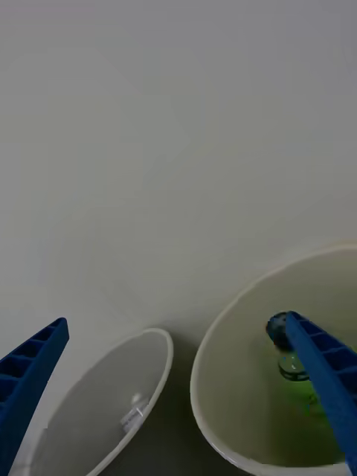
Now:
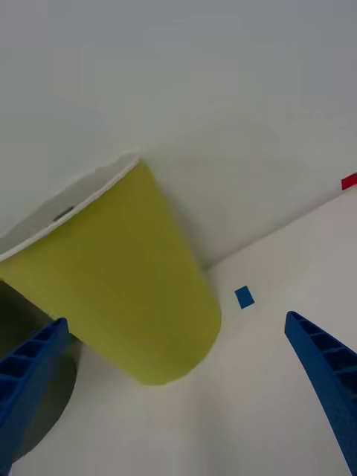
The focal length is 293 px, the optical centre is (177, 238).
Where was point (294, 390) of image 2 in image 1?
out of view
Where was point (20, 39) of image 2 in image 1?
[236, 105]
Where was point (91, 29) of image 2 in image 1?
[339, 74]
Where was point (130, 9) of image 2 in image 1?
out of view
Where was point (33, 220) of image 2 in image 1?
[233, 317]
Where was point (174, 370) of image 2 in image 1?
out of view
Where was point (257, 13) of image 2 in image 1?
out of view
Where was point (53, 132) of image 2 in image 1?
[264, 211]
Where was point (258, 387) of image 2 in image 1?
out of view
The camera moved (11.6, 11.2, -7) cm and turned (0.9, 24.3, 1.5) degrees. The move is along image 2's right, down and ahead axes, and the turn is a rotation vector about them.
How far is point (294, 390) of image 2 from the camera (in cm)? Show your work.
Match in image 1: out of view, so can't triangulate
Depth by eye ≈ 26.4 cm
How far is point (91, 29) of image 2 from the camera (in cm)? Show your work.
Match in image 1: (339, 74)
Lens distortion: small
With the camera's turn undone = (339, 74) rotated by (-0.9, -24.3, -1.5) degrees = (197, 97)
Disparity in x = 197 − 91 = 106 px
Pixels from centre = 197 − 177 = 20 px
Depth = (focal length × move right − pixels from centre × move ahead) ÷ disparity = (293 × 11.6 − 20 × (-7)) ÷ 106 = (3398.8 − (-140)) ÷ 106 = 3538.8 ÷ 106 = 33.4 cm
